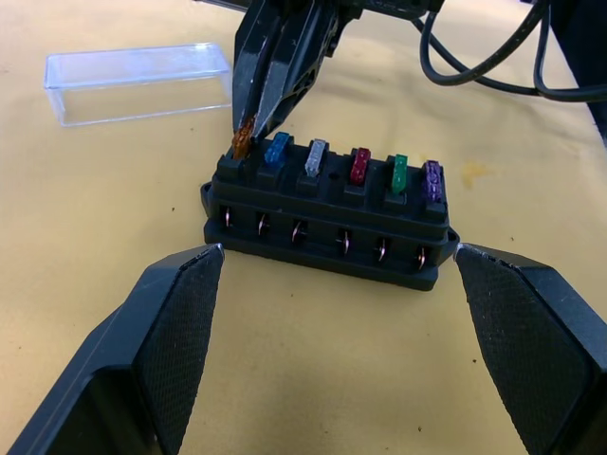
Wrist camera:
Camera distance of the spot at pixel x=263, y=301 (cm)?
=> 14.6 centimeters
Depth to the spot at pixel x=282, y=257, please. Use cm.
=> 15.5 centimeters
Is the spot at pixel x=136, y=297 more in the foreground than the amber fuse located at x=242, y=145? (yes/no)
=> yes
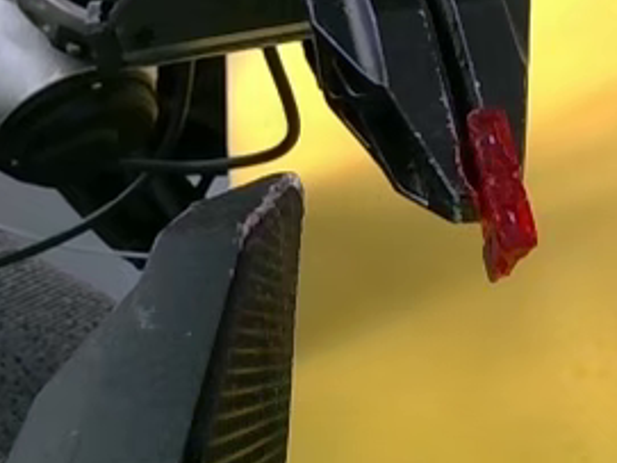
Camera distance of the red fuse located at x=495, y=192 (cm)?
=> 11.7 centimeters
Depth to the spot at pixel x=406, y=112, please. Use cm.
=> 12.3 centimeters
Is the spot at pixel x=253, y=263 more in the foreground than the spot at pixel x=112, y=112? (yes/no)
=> yes
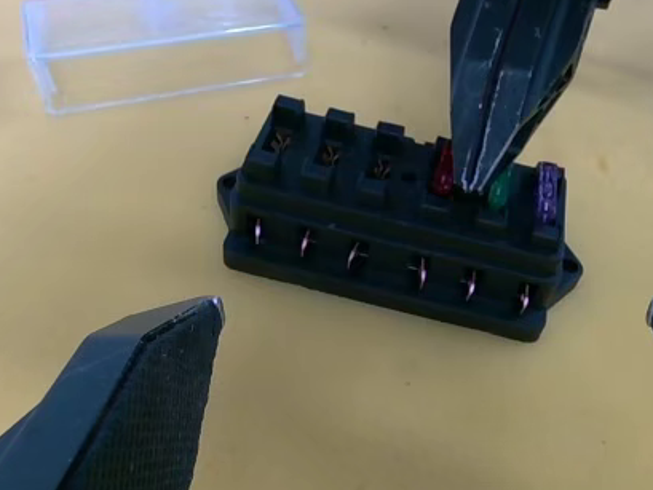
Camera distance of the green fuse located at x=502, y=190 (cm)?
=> 16.9 centimeters
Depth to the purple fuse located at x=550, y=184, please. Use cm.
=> 17.3 centimeters
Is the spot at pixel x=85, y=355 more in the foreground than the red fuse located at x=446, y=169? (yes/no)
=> yes
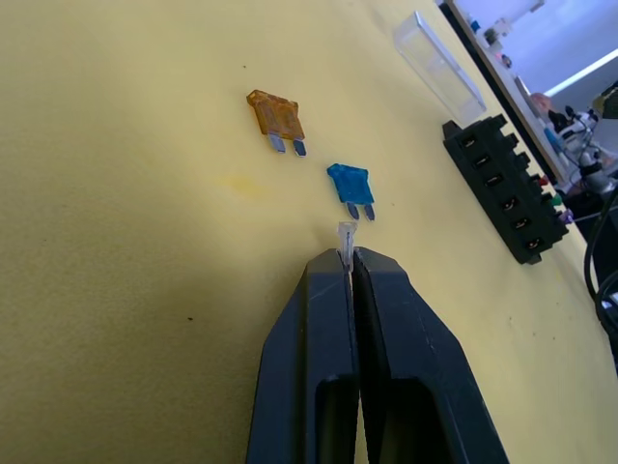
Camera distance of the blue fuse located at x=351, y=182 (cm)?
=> 14.5 centimeters
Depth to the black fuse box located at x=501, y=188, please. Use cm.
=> 27.2 centimeters
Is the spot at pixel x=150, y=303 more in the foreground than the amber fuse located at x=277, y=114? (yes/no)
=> yes
